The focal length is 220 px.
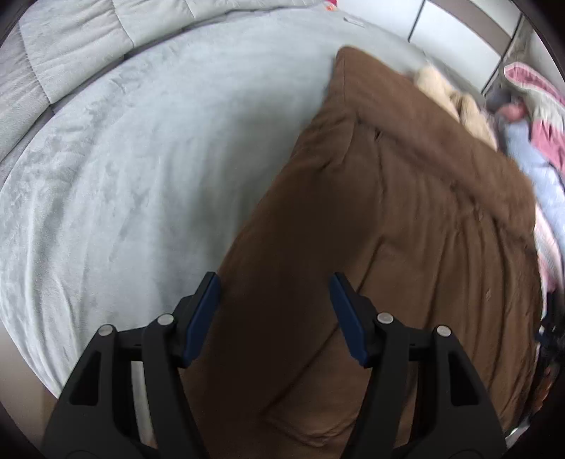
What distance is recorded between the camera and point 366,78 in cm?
22.5

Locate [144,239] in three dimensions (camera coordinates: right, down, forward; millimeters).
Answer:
(-99, 12, 143)

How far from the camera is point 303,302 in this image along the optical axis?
12.9 cm

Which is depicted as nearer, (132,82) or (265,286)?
(265,286)

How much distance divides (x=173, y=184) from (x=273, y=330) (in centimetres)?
13.8

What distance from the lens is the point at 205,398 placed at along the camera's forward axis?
9.7cm

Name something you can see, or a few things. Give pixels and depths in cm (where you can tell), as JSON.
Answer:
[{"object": "grey quilted duvet", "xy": [71, 53]}, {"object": "cream fleece collar", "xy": [455, 102]}, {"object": "grey bed cover", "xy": [141, 176], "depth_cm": 16.4}, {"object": "large brown coat", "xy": [388, 226], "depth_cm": 16.1}]

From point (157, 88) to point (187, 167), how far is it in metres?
0.154

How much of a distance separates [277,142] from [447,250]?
0.206m

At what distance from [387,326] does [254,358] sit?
0.268 ft

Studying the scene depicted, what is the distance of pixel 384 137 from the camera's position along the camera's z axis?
0.655 feet

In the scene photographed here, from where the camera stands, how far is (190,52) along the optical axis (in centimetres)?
25.3

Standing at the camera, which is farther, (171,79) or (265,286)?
(171,79)

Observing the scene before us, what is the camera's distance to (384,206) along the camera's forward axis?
168 millimetres

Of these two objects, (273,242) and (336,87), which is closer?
(273,242)

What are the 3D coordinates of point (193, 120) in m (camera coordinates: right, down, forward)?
(-0.086, -0.109, 0.199)

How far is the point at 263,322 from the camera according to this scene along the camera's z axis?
121mm

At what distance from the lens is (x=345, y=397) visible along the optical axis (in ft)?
0.340
